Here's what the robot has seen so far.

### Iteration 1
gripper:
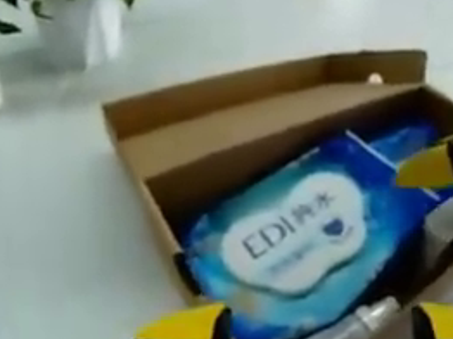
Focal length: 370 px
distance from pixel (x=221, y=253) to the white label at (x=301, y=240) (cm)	6
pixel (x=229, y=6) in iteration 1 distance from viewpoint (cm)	74

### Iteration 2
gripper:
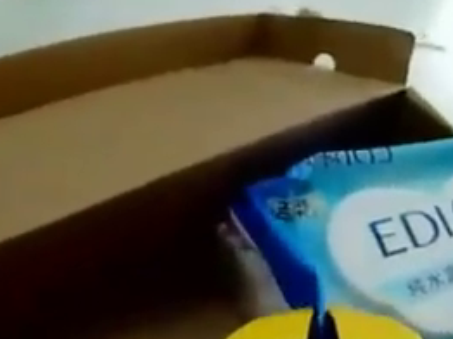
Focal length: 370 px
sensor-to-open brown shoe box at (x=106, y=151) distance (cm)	16
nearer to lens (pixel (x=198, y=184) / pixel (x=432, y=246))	pixel (x=432, y=246)
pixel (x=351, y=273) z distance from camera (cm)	12
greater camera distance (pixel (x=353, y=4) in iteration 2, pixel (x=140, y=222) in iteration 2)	pixel (x=353, y=4) in iteration 2

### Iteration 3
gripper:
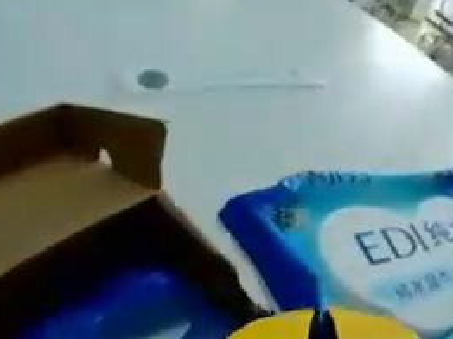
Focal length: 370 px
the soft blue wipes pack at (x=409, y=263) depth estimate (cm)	14

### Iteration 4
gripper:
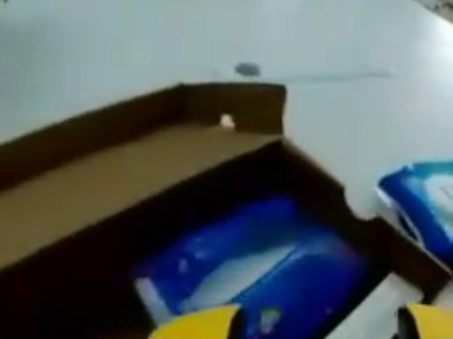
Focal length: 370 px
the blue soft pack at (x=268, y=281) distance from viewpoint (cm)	21
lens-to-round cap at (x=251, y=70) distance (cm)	51
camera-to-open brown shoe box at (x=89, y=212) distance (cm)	21
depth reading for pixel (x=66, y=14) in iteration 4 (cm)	63
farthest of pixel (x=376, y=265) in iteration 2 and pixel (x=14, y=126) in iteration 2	pixel (x=14, y=126) in iteration 2
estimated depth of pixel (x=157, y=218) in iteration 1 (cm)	21
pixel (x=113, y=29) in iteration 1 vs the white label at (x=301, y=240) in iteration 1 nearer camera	white label at (x=301, y=240) in iteration 1
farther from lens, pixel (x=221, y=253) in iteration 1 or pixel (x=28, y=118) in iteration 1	pixel (x=28, y=118) in iteration 1
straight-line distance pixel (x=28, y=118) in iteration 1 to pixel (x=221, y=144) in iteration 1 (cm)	33
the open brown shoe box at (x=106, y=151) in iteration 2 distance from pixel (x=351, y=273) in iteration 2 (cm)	11
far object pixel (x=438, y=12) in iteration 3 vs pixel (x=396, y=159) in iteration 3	pixel (x=438, y=12) in iteration 3
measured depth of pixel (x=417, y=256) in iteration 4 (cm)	19
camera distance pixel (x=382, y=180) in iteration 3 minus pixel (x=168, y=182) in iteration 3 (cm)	-16
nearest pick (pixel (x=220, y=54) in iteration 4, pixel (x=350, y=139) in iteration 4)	pixel (x=350, y=139) in iteration 4
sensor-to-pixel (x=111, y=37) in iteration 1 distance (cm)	55
